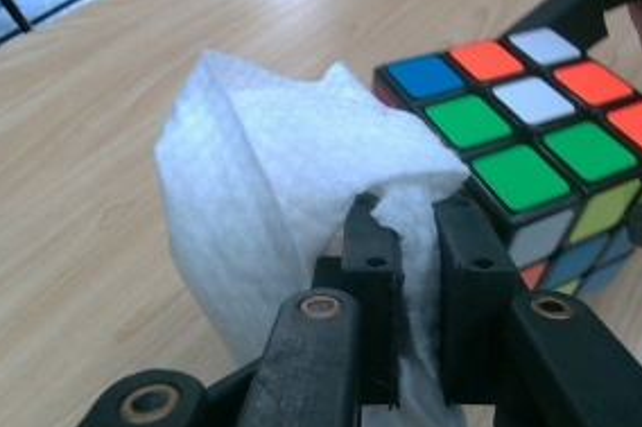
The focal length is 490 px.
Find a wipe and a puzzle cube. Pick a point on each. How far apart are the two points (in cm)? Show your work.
Wipe: pixel (276, 145), depth ≈ 9.1 cm
Puzzle cube: pixel (573, 147), depth ≈ 10.3 cm
Difference in the image plane ≈ 6.1 cm
Depth difference = 10.3 - 9.1 = 1.2 cm
Distance = sqrt(difference in the image plane^2 + depth difference^2) = sqrt(6.1^2 + 1.2^2) = 6.2 cm
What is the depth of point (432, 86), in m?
0.116
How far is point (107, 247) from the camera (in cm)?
23.1
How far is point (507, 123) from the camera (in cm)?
10.9
